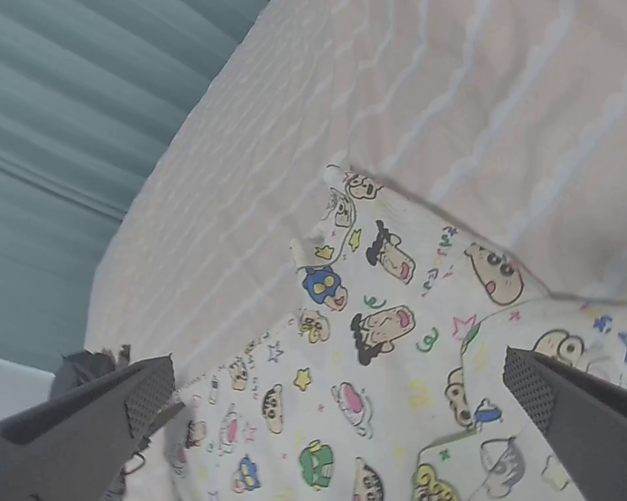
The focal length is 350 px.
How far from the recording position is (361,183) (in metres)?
0.328

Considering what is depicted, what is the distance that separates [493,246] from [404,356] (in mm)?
111

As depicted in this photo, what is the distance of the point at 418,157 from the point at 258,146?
0.372 m

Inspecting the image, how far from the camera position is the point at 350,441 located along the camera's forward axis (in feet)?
0.951

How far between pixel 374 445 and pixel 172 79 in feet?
4.980

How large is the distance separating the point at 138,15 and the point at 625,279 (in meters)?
1.590

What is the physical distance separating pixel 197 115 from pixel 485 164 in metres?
1.055

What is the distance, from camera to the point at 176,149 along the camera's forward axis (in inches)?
44.71

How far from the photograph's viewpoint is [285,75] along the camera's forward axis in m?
0.641

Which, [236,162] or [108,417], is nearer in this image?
[108,417]

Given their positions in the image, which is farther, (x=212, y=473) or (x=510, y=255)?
(x=212, y=473)

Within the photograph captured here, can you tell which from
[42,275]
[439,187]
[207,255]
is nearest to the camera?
[439,187]

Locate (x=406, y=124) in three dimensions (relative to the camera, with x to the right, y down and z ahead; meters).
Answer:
(0.101, -0.134, 0.350)

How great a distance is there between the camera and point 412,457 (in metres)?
0.237

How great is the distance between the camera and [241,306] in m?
0.488

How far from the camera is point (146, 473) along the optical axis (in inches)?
22.14

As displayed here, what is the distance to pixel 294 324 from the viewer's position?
1.260ft

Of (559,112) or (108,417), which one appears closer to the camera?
(108,417)

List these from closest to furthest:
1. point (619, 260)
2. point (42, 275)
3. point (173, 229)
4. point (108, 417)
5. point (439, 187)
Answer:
1. point (108, 417)
2. point (619, 260)
3. point (439, 187)
4. point (173, 229)
5. point (42, 275)

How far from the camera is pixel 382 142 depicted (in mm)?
372

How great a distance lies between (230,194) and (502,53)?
513 millimetres

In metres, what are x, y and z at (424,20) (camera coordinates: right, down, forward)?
(0.123, -0.250, 0.317)

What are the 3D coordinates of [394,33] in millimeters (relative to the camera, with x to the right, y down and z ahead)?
(106, -281, 388)
